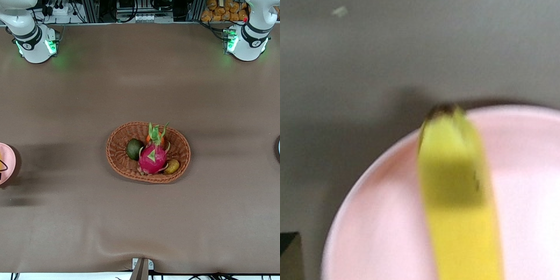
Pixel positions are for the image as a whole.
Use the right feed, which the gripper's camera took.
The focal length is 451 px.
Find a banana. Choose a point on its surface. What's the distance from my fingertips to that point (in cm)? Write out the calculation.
Where the fingertips would meet: at (435, 238), depth ~ 16.4 cm
Banana: at (460, 223), depth ~ 24.3 cm
Ahead = object depth - fingertip depth = 24.3 - 16.4 = 7.9 cm
Right of the fingertips ~ 0.8 cm
Down from the fingertips ~ 2.1 cm
Total distance = sqrt(ahead**2 + right**2 + down**2) = sqrt(7.9**2 + 0.8**2 + 2.1**2) = 8.2 cm
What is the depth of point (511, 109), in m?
0.244
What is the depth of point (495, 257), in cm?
25.6
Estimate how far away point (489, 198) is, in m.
0.250
